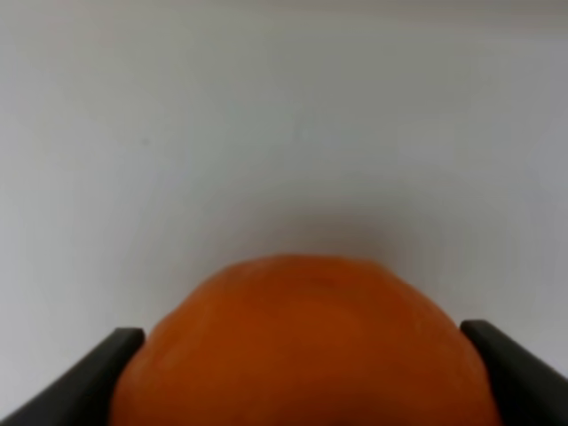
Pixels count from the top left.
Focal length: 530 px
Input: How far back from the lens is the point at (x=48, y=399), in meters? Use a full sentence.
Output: The point at (x=48, y=399) appears at a camera distance of 0.095 m.
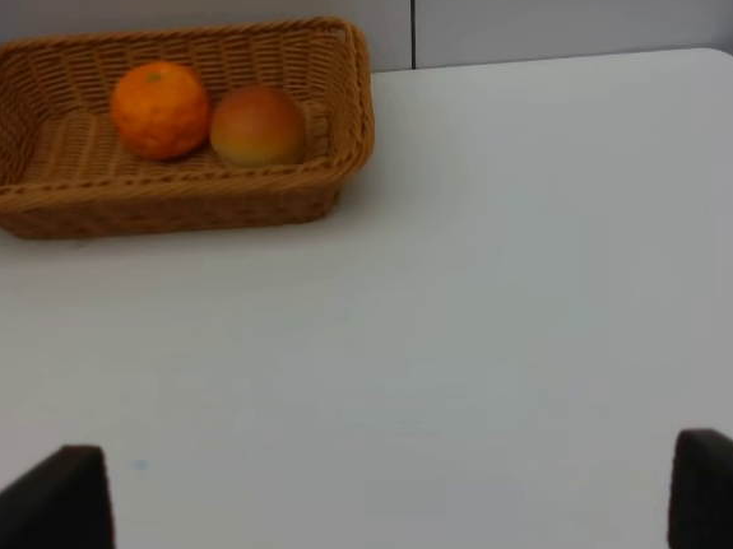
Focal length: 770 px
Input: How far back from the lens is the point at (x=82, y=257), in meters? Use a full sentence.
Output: The point at (x=82, y=257) appears at a camera distance of 0.548 m.
